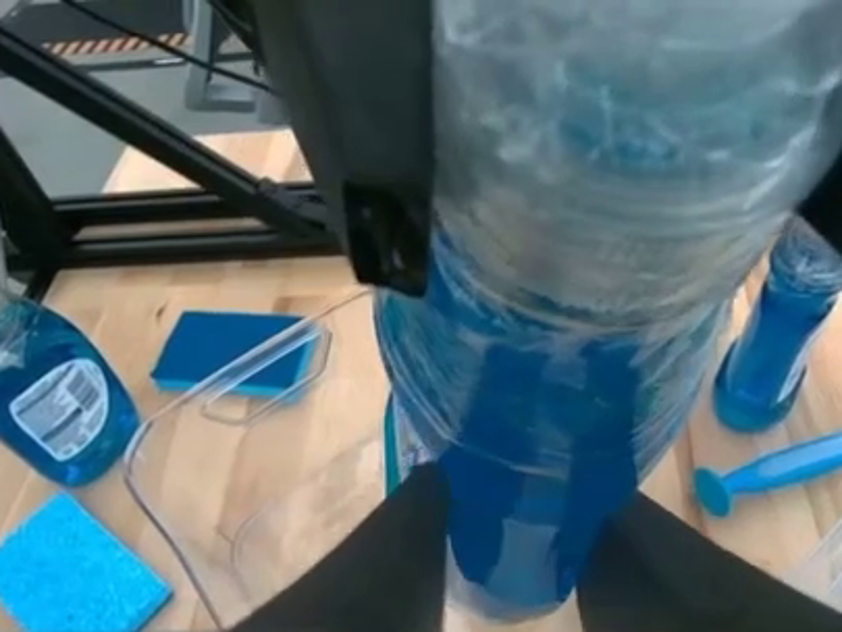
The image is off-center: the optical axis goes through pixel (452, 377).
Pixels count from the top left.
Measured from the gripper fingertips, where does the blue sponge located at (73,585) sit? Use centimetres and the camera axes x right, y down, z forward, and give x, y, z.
(-21.8, 9.6, 26.6)
